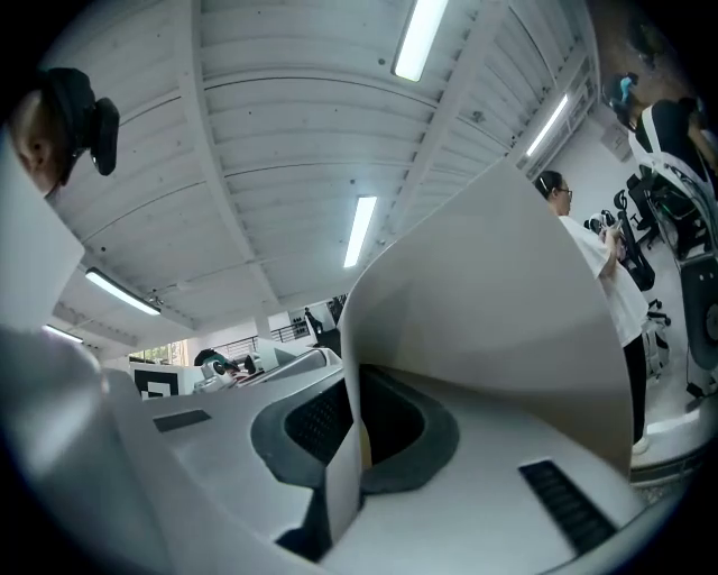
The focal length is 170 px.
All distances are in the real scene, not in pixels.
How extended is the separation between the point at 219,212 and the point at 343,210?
140.8 cm

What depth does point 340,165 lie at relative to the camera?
59.01 inches

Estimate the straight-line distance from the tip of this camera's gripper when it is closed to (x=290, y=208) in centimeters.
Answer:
196.1

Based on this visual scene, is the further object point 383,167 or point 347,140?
point 383,167

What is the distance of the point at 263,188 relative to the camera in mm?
1355

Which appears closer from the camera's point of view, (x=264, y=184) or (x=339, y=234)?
(x=264, y=184)

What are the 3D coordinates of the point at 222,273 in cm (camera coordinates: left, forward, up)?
(193.8, 201.4, 11.3)

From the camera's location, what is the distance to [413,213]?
2712 mm

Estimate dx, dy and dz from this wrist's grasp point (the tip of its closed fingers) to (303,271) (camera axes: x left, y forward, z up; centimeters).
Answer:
(98.5, 277.1, 23.3)

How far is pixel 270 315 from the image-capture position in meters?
3.162

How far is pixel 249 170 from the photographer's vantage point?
115.0 centimetres

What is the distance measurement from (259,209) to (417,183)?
1806 millimetres

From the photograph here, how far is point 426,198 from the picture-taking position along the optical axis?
2.457 m

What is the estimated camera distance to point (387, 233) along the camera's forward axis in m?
2.670

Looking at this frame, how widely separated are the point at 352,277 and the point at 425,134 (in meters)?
3.015

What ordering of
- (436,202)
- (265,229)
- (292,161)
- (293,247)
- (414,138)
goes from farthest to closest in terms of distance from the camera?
(436,202), (293,247), (265,229), (414,138), (292,161)

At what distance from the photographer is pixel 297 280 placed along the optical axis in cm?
305.6

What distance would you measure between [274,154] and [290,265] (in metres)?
1.693

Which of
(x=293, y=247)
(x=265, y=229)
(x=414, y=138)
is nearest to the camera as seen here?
(x=414, y=138)

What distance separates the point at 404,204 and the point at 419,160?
60.8 centimetres

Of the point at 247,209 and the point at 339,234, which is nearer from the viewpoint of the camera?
the point at 247,209

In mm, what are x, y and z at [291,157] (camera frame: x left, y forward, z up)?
(603, 1231, 1078)

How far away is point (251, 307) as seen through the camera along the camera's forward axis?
10.112 ft

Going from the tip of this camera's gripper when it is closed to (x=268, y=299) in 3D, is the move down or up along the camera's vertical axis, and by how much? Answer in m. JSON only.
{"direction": "down", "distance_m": 0.299}

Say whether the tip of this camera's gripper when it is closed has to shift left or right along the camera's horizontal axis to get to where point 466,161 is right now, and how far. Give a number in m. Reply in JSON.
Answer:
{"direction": "right", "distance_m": 1.561}

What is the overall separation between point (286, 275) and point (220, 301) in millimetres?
1325

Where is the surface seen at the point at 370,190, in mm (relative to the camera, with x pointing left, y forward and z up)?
(-127, 1925, 1110)
